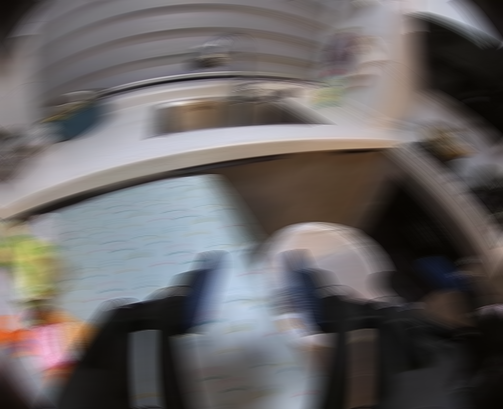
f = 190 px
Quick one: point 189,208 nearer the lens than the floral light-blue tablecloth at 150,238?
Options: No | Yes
No
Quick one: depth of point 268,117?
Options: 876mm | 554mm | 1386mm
876mm
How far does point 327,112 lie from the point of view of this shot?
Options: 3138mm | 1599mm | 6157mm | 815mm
815mm
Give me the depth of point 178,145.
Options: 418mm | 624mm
418mm
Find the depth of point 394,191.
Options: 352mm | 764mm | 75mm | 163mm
764mm
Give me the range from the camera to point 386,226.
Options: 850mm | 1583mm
850mm
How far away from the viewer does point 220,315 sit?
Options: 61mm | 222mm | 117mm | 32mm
222mm
